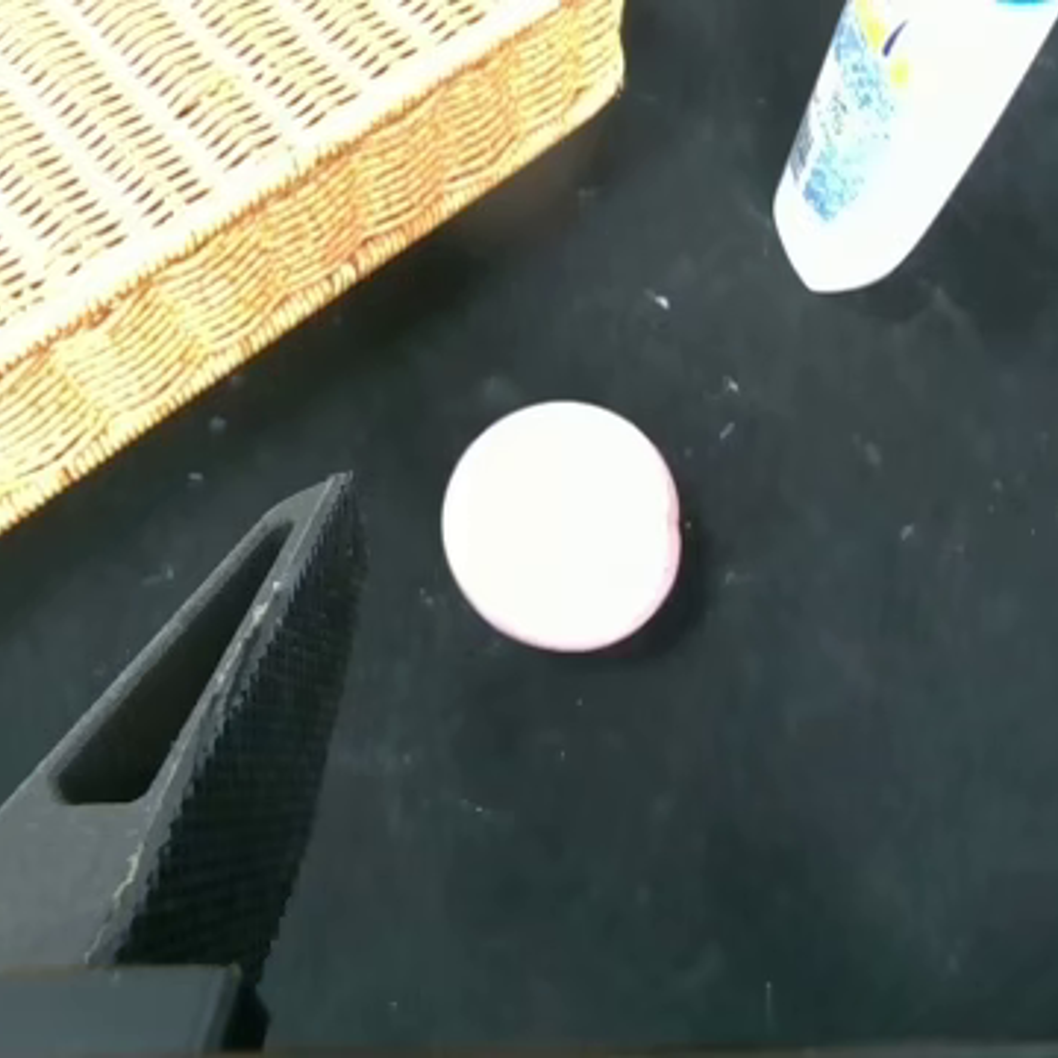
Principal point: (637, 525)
How is the bottle positioned relative to the camera? Give its x, y, z in cm, where the axes are x right, y down, z forward.
(7.0, -11.1, 22.3)
camera frame is x right, y down, z forward. where is the pink ball, in cm?
(-2.1, -0.2, 25.4)
